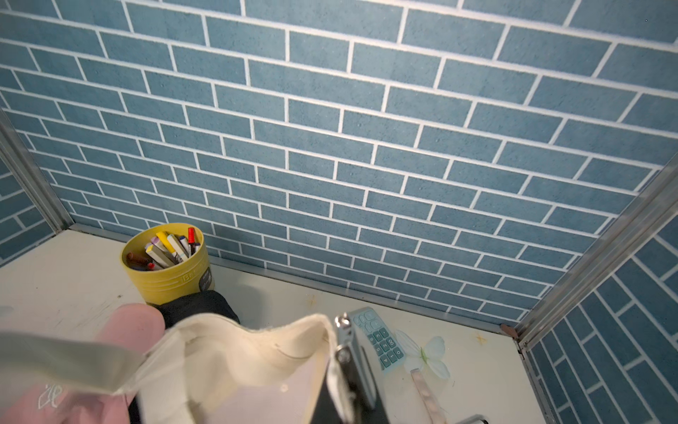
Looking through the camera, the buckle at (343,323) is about 8.7 cm away.
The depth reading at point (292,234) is 54.8 cm.
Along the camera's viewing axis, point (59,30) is 39.4 cm out.
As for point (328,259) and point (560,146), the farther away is point (328,259).
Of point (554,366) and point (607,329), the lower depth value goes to point (607,329).
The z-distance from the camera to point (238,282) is 56.2 cm.
